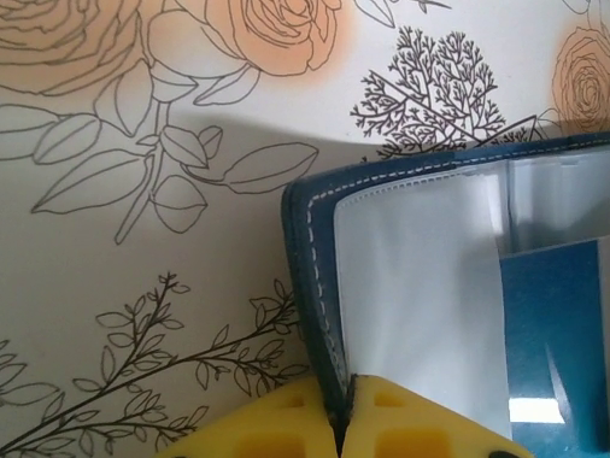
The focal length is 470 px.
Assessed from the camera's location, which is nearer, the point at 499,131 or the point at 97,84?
the point at 97,84

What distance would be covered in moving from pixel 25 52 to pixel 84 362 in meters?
0.048

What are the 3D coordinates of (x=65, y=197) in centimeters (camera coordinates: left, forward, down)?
(3.7, 7.4, -0.5)

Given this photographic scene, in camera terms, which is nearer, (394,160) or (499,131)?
(394,160)

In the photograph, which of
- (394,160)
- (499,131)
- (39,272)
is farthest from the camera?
(499,131)

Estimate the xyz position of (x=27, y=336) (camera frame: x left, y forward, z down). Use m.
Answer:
(0.042, 0.073, 0.016)

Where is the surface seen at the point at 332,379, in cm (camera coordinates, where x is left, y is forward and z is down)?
(-0.5, 8.2, 2.6)

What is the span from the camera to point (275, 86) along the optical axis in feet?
0.295

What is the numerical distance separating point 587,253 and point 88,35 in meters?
0.112

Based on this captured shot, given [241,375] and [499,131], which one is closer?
[241,375]

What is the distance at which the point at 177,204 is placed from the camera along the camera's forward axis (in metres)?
0.082

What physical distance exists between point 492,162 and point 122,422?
9.4 cm

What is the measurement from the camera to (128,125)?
7.8cm

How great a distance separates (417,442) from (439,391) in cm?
3.2

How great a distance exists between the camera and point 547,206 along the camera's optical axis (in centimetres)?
11.6

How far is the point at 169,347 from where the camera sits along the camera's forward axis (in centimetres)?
8.3

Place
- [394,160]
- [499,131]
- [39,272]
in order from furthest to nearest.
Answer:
1. [499,131]
2. [394,160]
3. [39,272]

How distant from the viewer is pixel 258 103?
8.8 centimetres

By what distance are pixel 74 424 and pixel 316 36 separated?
0.082 metres

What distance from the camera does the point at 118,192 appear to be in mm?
78

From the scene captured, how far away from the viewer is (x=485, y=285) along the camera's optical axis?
0.102 metres

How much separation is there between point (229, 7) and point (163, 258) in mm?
46

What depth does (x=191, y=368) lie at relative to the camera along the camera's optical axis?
85 mm
